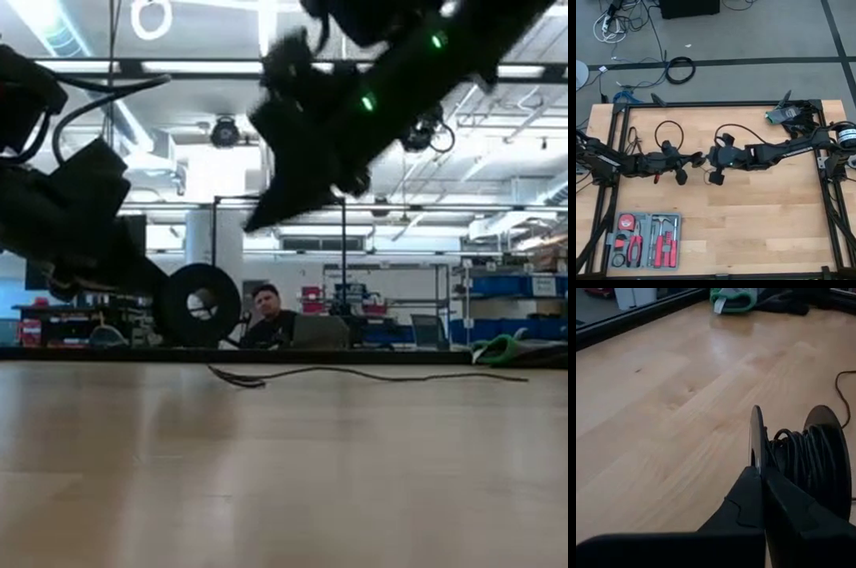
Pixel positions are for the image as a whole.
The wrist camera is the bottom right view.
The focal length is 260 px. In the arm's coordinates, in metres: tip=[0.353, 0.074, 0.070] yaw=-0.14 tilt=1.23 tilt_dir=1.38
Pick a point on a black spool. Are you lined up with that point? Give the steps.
Black spool: pixel (806, 460)
Spot straight below the gripper: (742, 556)
Error right in the picture ≈ 0.024 m
Error up in the picture ≈ 0.018 m
Picture right, in the arm's axes = (cos(yaw), sin(yaw)) = (cos(-0.14), sin(-0.14)) = (0.990, -0.140)
Picture up, in the arm's axes = (-sin(yaw), cos(yaw)) = (0.140, 0.990)
Move = error right · picture right + error up · picture up = 0.024 · (0.990, -0.140) + 0.018 · (0.140, 0.990) = (0.026, 0.014) m
Target = tip + move = (0.353, 0.074) + (0.026, 0.014) = (0.379, 0.088) m
Length of the move = √(0.026² + 0.014²) = 0.030 m
Lined up (within 0.02 m)? 0.030 ≥ 0.02, so no
